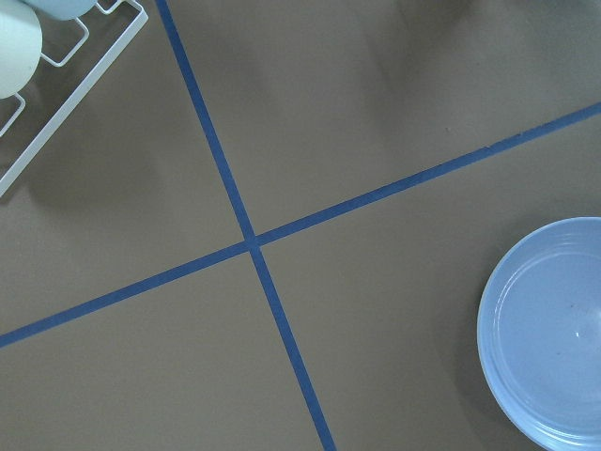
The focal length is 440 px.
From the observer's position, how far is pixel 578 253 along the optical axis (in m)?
0.383

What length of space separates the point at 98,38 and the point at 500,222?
16.27 inches

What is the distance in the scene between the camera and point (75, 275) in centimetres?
39.0

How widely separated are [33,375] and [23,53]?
266 millimetres

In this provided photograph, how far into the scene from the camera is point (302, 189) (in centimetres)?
40.0

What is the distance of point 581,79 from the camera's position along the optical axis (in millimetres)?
412

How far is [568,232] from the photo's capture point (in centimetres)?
37.7

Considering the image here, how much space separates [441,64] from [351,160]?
0.128 metres

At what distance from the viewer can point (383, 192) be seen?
15.75 inches

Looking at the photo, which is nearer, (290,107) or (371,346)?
(371,346)

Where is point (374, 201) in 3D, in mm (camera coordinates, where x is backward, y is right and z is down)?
(-399, 67, -24)

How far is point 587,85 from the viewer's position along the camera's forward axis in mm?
411

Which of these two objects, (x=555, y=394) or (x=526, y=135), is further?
(x=526, y=135)

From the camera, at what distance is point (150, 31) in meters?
0.417

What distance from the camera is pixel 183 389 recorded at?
0.379 metres

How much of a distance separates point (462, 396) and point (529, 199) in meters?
0.187

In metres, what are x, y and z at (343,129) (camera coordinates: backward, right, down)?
(-0.407, 0.039, -0.092)

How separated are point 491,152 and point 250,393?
1.010ft

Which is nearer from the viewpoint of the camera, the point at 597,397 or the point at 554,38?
the point at 597,397

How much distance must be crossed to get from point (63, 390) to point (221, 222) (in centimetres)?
19.9

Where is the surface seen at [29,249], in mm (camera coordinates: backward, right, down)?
(-393, -244, 19)
